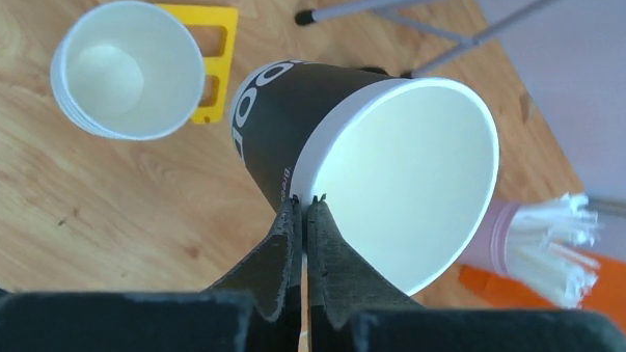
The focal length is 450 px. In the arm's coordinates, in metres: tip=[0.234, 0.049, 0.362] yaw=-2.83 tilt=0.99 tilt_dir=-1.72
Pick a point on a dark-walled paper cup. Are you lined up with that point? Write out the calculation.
Dark-walled paper cup: at (276, 132)
Going straight down, the gripper lands at: (100, 153)
Gap right in the picture ≈ 0.005 m
Gap up in the picture ≈ 0.024 m
Picture right, in the arm's axes = (cos(yaw), sin(yaw)) = (cos(-2.83), sin(-2.83)) = (-0.952, -0.307)
Picture up, in the arm's axes = (-sin(yaw), cos(yaw)) = (0.307, -0.952)
Move = gap right × picture right + gap up × picture up = 0.005 × (-0.952, -0.307) + 0.024 × (0.307, -0.952) = (0.003, -0.024) m
Target = tip + move = (0.234, 0.049) + (0.003, -0.024) = (0.237, 0.025) m
Distance to move = √(0.003² + (-0.024)²) = 0.024 m
Lined up (within 0.02 m)? 0.024 ≥ 0.02, so no
